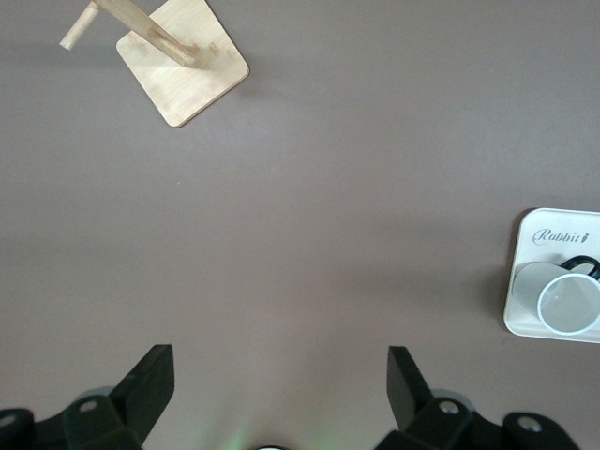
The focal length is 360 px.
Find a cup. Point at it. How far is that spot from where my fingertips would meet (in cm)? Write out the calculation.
Where the fingertips would meet: at (280, 366), depth ≈ 16.4 cm
Cup: at (559, 295), depth ≈ 60.0 cm
Ahead = object depth - fingertip depth = 60.0 - 16.4 = 43.6 cm
Right of the fingertips ≈ 43.8 cm
Down from the fingertips ≈ 4.9 cm
Total distance = sqrt(ahead^2 + right^2 + down^2) = sqrt(43.6^2 + 43.8^2 + 4.9^2) = 62.0 cm
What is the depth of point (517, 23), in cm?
55.0
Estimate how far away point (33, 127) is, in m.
0.618
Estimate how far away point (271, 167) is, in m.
0.606
